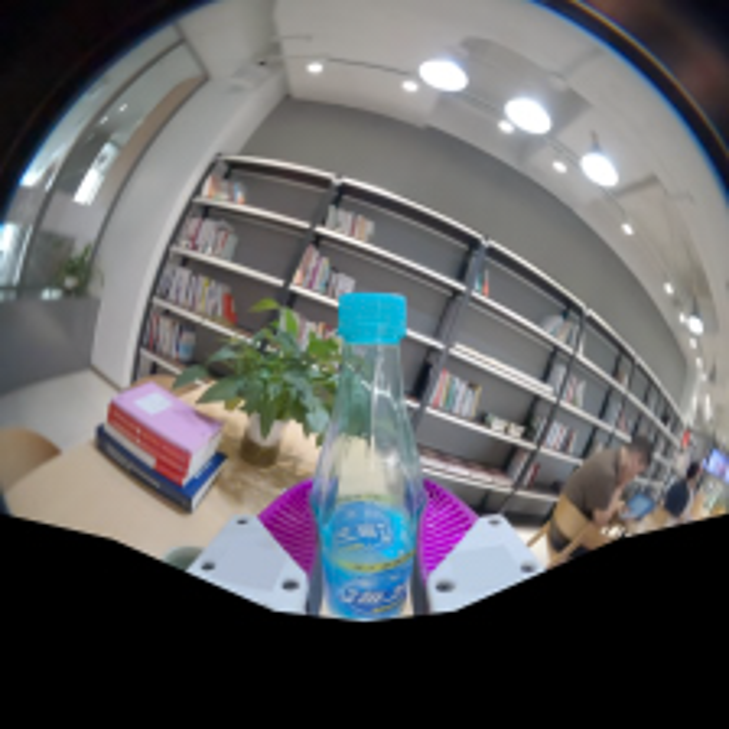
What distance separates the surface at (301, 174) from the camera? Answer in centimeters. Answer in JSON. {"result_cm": 167.8}
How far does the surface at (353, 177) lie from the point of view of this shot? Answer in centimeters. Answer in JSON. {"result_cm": 188.5}
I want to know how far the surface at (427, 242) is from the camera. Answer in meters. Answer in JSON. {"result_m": 1.983}
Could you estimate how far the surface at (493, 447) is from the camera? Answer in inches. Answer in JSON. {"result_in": 87.8}
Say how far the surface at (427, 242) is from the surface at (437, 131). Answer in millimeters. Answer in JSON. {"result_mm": 1204}
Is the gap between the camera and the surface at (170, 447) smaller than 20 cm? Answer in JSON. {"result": false}
